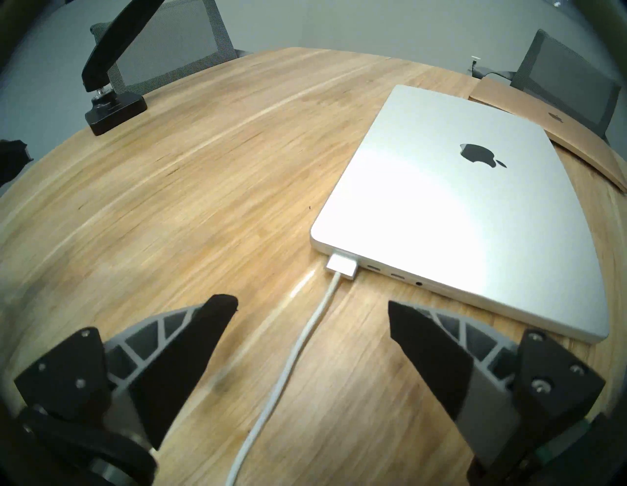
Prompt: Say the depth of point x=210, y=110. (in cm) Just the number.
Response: 32.6

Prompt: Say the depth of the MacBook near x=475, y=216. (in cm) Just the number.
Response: 15.9

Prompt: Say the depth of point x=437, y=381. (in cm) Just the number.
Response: 7.2

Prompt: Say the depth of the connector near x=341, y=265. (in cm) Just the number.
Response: 14.4

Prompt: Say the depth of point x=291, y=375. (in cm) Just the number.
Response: 11.7

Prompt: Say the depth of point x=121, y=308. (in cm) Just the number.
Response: 14.0

